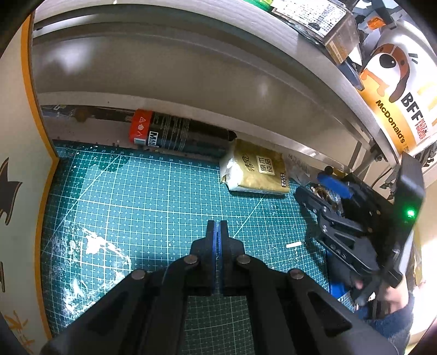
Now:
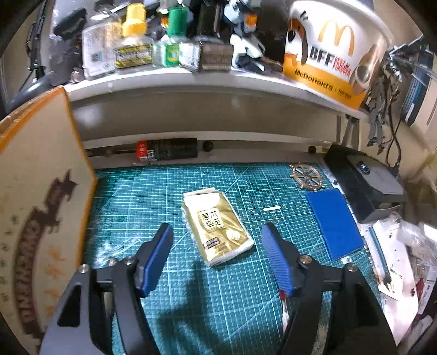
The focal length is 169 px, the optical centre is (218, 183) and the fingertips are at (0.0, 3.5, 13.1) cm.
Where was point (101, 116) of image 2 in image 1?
[88, 59]
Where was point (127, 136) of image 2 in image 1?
[119, 95]
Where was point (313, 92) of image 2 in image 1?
[386, 134]
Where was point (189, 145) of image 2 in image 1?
[214, 137]
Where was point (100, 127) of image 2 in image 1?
[82, 75]
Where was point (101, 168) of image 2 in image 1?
[65, 140]
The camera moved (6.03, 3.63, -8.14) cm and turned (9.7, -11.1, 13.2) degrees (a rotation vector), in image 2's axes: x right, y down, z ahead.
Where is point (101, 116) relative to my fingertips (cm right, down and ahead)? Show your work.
Same point in image 1: (88, 59)
Lens distortion: too large to triangulate
Estimated depth: about 22.2 cm
Right of the camera: about -19.9 cm
Down from the camera: about -11.4 cm
Offset = (right, down, depth) - fingertips = (-19.9, -11.4, 22.2) - (0.0, 3.5, 13.1) = (-19.9, -14.9, 9.1) cm
Between the fingers? no
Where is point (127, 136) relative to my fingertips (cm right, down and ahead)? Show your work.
Same point in image 1: (119, 95)
Lens distortion: too large to triangulate
Estimated depth: about 24.6 cm
Right of the camera: about -15.1 cm
Down from the camera: about -7.9 cm
Offset = (right, down, depth) - fingertips = (-15.1, -7.9, 24.6) - (0.0, 3.5, 13.1) = (-15.1, -11.4, 11.5) cm
Between the fingers? no
